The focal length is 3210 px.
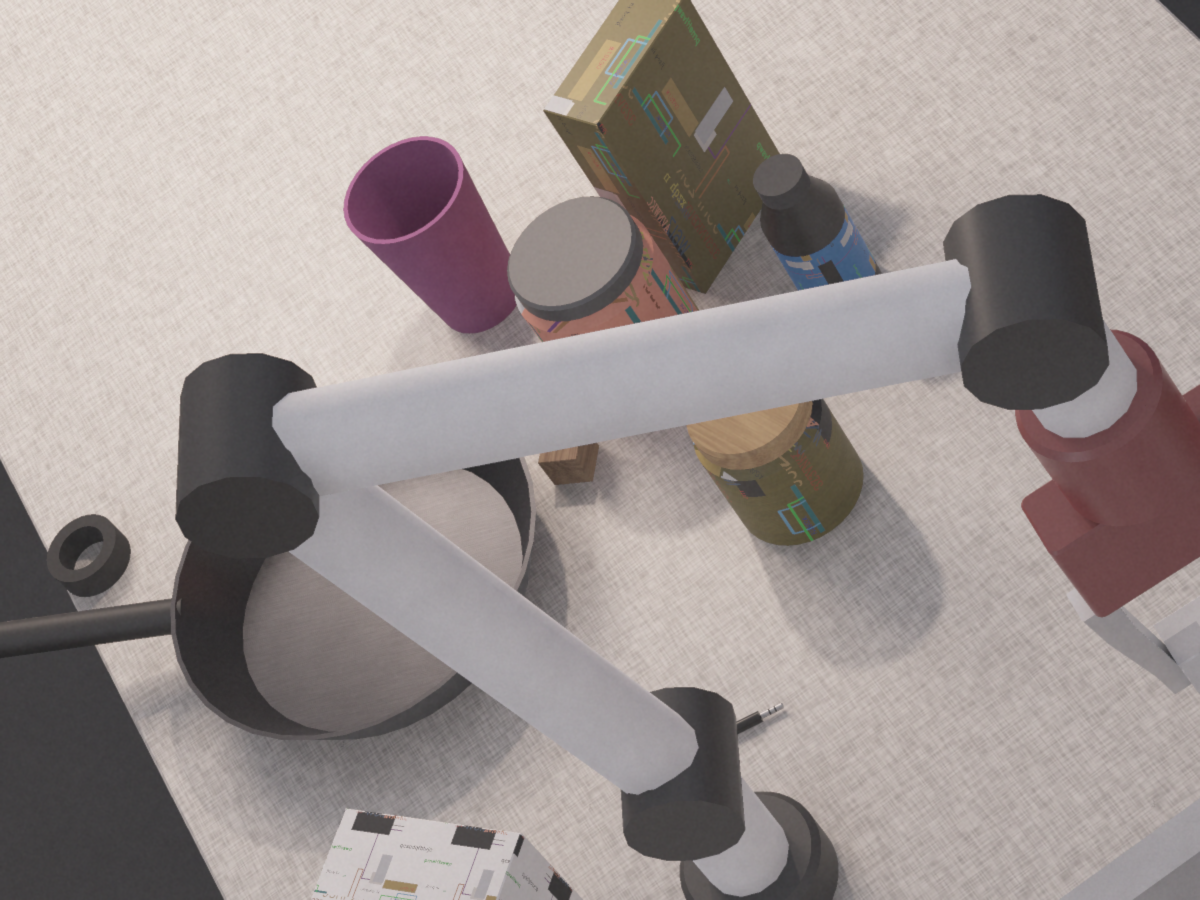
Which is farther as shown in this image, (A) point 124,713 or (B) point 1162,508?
(A) point 124,713

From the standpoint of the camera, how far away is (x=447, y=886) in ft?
5.524

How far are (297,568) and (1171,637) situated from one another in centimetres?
63.5

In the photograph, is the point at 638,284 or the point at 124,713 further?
the point at 124,713

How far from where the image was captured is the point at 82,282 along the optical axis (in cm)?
218.2

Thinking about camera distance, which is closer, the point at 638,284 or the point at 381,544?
the point at 381,544

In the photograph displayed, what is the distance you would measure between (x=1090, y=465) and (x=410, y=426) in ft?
0.942

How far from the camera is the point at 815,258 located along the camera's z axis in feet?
6.057

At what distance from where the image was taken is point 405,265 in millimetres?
1942

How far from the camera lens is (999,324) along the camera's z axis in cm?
127.8

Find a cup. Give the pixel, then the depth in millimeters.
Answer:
(433, 231), 1917 millimeters

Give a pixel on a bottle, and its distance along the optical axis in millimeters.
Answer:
(809, 226), 1830 millimeters

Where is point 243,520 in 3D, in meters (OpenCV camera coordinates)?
(-0.151, 0.030, 1.360)

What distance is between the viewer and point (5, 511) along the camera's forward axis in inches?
127.93

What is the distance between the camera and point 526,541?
6.126 ft

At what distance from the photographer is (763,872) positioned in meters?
1.656

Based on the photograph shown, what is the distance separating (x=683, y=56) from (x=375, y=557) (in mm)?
554

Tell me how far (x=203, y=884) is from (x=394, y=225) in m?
1.067

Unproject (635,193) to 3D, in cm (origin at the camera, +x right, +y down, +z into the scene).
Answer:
(2.1, -15.0, 187.7)
